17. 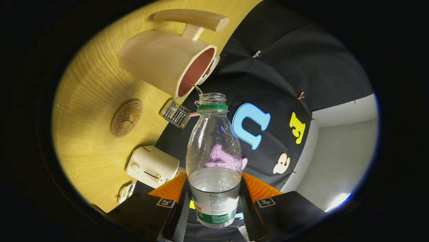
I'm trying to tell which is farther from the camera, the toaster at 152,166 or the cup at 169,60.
the toaster
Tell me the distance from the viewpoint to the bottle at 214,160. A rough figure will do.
9 centimetres
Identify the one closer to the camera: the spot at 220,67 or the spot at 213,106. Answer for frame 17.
the spot at 213,106
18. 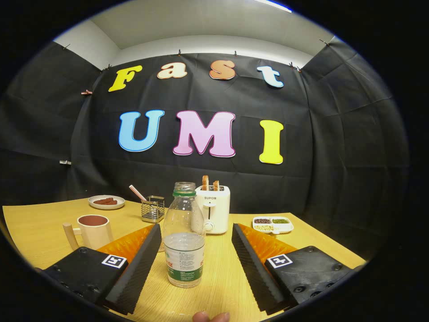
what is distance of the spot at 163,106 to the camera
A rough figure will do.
84 centimetres
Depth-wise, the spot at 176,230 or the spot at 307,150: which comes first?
the spot at 176,230
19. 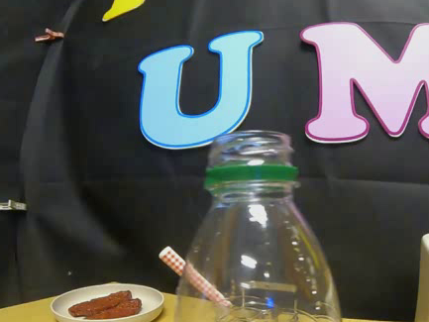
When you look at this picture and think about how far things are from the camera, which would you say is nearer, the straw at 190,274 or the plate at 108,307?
the straw
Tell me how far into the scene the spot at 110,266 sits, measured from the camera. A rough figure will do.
80 centimetres
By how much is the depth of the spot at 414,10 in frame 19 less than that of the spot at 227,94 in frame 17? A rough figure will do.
26 centimetres
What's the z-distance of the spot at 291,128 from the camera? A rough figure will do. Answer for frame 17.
96 centimetres
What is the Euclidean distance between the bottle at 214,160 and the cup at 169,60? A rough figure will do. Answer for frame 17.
10 centimetres
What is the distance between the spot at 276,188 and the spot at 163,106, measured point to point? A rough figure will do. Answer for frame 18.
88 centimetres
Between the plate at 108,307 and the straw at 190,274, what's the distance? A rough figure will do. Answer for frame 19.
46 centimetres
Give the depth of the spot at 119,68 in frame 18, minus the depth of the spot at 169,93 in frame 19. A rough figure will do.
16 centimetres
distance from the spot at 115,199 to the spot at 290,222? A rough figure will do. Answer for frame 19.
76 centimetres
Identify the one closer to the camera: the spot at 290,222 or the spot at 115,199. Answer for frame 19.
the spot at 290,222
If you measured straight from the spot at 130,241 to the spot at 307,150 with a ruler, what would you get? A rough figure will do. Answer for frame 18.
96 centimetres
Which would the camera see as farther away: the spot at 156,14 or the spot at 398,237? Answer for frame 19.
the spot at 156,14
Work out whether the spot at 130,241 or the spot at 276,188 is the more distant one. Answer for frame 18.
the spot at 276,188
